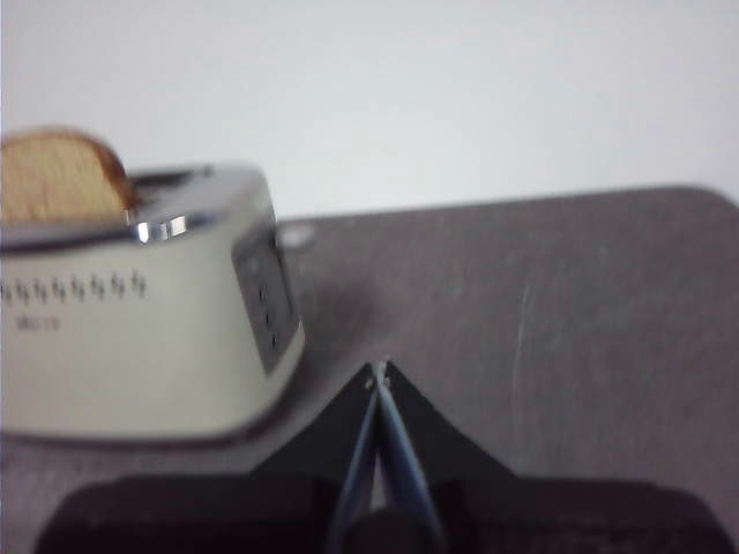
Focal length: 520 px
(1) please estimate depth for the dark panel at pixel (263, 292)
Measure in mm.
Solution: 376 millimeters
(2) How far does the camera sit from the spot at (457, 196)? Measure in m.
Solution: 0.776 meters
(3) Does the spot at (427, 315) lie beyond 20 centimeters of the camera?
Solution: yes
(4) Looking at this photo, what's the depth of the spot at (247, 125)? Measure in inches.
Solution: 29.9 inches
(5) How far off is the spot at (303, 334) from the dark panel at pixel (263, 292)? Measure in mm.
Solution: 88 millimeters
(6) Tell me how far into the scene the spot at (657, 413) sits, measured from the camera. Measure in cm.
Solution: 35.9 centimeters
